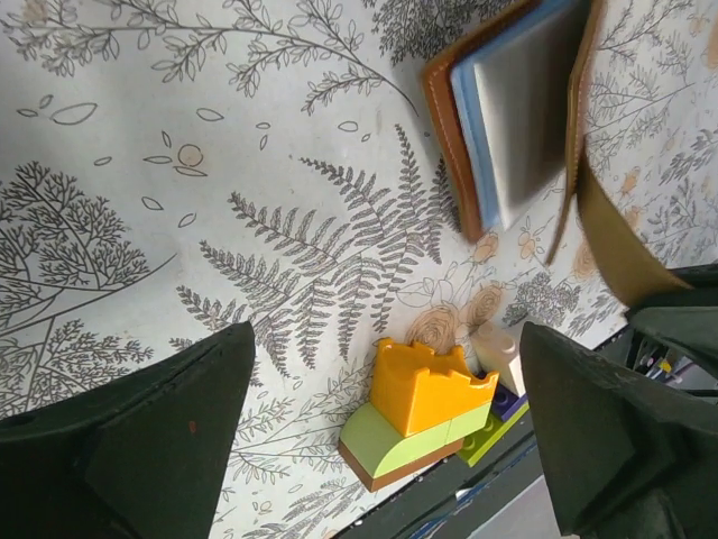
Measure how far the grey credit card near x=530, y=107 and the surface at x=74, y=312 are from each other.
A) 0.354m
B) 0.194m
B
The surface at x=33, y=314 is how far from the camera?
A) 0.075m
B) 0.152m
B
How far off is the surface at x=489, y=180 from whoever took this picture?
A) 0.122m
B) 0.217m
B
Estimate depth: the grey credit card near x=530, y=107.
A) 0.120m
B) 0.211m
B
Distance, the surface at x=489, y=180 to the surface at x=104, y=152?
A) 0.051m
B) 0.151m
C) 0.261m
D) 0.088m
B
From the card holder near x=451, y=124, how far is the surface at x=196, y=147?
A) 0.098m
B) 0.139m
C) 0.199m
A
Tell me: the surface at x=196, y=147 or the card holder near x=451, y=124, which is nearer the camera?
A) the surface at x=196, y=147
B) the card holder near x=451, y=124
A
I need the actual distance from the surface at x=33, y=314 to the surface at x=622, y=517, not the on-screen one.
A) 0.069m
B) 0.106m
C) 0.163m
C
